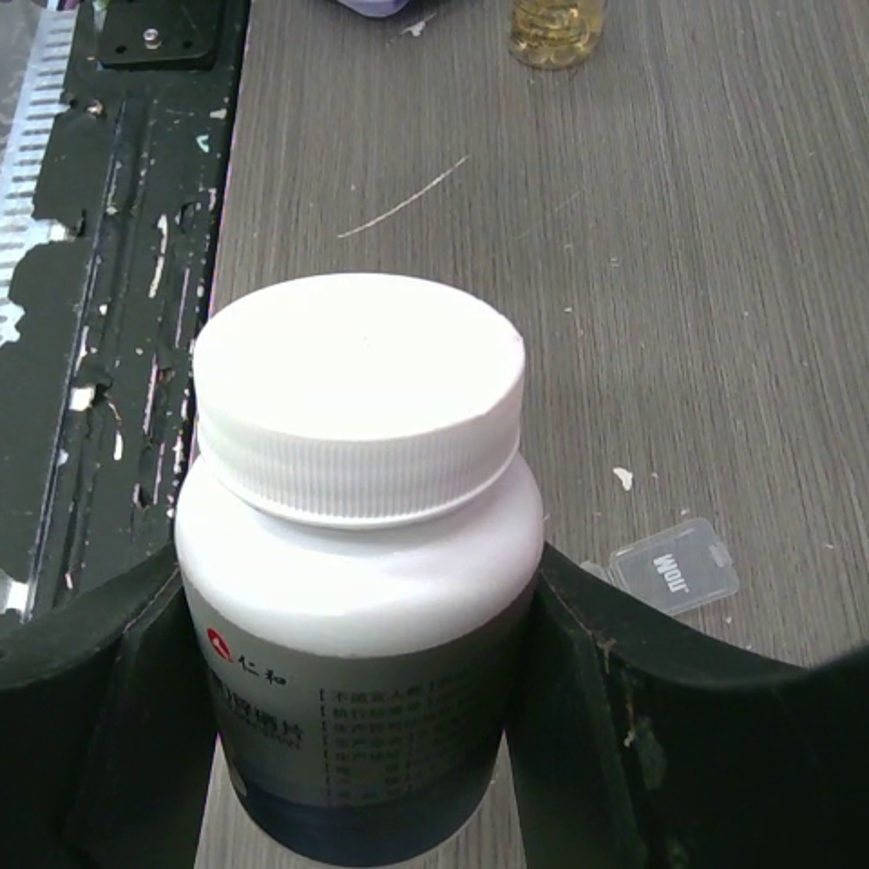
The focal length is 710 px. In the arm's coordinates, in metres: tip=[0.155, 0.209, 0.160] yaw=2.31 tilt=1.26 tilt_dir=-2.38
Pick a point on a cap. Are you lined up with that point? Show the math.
Cap: pixel (359, 397)
Spot straight below the gripper: (361, 527)
Error right in the image ~ 0.006 m
Error up in the image ~ -0.005 m, ignoring height (the point only appears above the landing spot because of the viewpoint)
Image right, in the arm's axes = (cos(yaw), sin(yaw)) = (cos(2.31), sin(2.31)) = (-0.674, 0.739)
Image up, in the arm's axes = (-sin(yaw), cos(yaw)) = (-0.739, -0.674)
Move = error right * image right + error up * image up = 0.006 * (-0.674, 0.739) + (-0.005) * (-0.739, -0.674) = (0.000, 0.008) m
New position = tip + move = (0.155, 0.209) + (0.000, 0.008) = (0.155, 0.217) m
Length of the move = sqrt(0.000**2 + 0.008**2) = 0.008 m
Lined up (within 0.02 m)? 0.008 < 0.02, so yes
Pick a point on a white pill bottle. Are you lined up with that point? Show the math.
White pill bottle: pixel (359, 507)
Spot straight below the gripper: (361, 527)
Error right in the image ~ 0.006 m
Error up in the image ~ -0.017 m, ignoring height (the point only appears above the landing spot because of the viewpoint)
Image right, in the arm's axes = (cos(yaw), sin(yaw)) = (cos(2.31), sin(2.31)) = (-0.674, 0.739)
Image up, in the arm's axes = (-sin(yaw), cos(yaw)) = (-0.739, -0.674)
Move = error right * image right + error up * image up = 0.006 * (-0.674, 0.739) + (-0.017) * (-0.739, -0.674) = (0.009, 0.016) m
New position = tip + move = (0.155, 0.209) + (0.009, 0.016) = (0.164, 0.225) m
Length of the move = sqrt(0.009**2 + 0.016**2) = 0.018 m
Lined up (within 0.02 m)? 0.018 < 0.02, so yes
